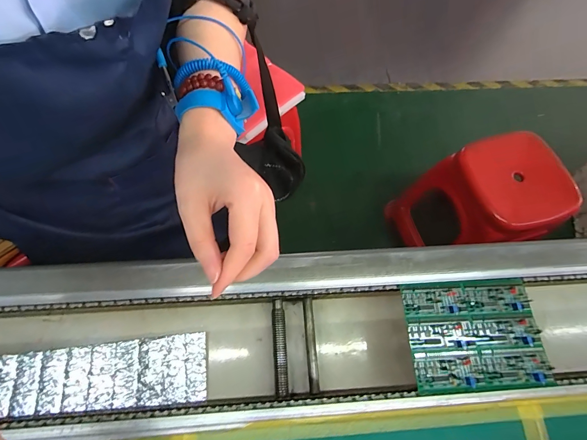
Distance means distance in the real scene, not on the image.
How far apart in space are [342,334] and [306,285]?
137mm

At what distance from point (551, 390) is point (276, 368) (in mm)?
330

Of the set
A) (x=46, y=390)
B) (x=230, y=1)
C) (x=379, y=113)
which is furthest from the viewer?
(x=379, y=113)

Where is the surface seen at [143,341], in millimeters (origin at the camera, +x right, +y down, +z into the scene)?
(-220, 178, 460)

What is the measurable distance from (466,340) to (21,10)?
1.595ft

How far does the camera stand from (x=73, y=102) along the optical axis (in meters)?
0.20

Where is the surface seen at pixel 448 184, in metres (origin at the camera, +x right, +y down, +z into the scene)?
(0.438, -0.102, 0.888)

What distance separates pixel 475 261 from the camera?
1.370 feet

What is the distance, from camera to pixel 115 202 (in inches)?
15.60

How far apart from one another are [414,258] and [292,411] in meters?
0.23

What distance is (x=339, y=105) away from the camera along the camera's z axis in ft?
5.03

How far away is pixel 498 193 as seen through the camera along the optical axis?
31.42 inches

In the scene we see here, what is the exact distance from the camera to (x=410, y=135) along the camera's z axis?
137.2cm

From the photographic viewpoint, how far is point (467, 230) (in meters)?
0.84

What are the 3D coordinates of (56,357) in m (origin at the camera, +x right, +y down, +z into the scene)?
(-0.339, 0.197, 0.449)

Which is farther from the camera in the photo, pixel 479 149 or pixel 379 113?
pixel 379 113

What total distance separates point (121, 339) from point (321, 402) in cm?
30.7

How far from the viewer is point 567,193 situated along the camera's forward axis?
2.668ft

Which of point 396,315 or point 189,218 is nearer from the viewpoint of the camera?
point 189,218

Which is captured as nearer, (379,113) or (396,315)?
(396,315)

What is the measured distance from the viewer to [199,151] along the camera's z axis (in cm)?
22.3

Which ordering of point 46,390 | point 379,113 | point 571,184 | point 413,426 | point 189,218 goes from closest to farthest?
point 189,218
point 413,426
point 46,390
point 571,184
point 379,113

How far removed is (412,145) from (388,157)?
0.11 meters
